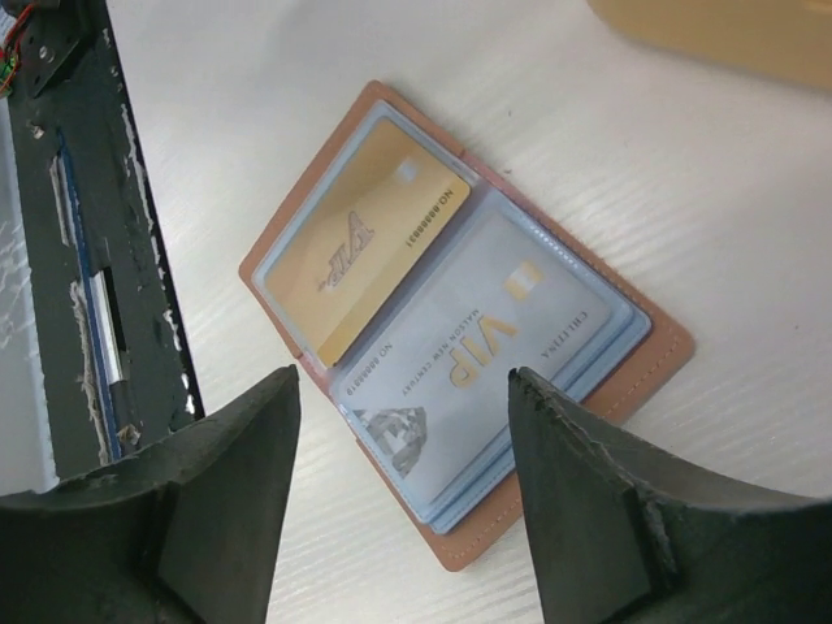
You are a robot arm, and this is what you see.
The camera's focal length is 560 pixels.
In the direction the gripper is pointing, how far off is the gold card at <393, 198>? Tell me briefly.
8.5 cm forward.
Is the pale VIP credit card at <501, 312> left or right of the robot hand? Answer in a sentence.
It's right for the pale VIP credit card at <501, 312>.
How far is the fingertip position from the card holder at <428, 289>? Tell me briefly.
approx 5.4 cm
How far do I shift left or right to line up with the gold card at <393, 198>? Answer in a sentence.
That's 0.4 cm to the left.
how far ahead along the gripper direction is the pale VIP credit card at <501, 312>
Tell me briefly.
Still 3.3 cm.
